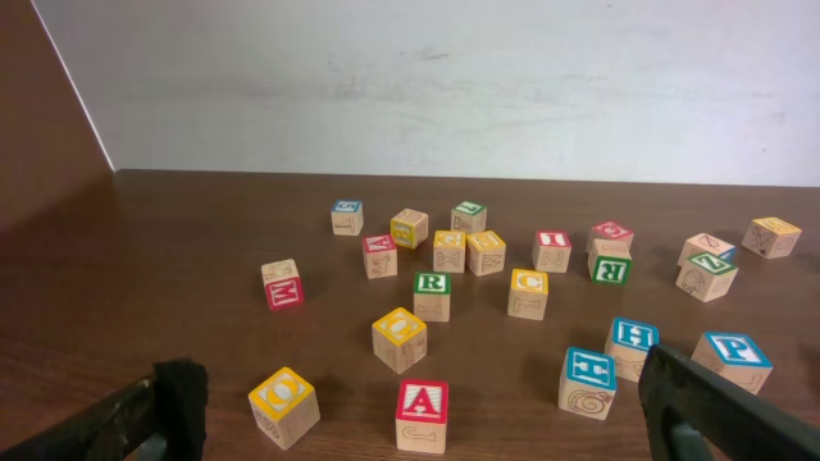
Suppose the block near (x=283, y=397) is centered in the frame; which way should the camera turn to center the cube near (x=587, y=388) instead, right or left? -> right
If the arm swaps the places of the block near (x=283, y=397) and the cube near (x=587, y=388), which way does the block near (x=283, y=397) travel in the image, right or left? -> right
